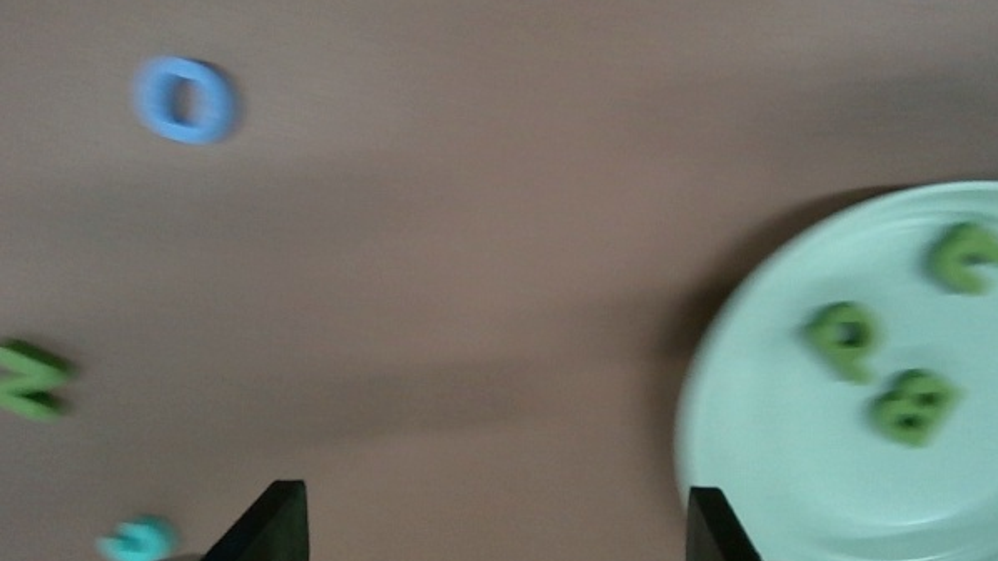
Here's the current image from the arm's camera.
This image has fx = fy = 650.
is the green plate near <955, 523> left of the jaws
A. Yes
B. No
B
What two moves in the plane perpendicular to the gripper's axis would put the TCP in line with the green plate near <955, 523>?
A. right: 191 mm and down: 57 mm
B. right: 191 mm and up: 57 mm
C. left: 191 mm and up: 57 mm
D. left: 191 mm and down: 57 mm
A
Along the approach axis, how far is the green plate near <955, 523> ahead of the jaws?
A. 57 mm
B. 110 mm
B
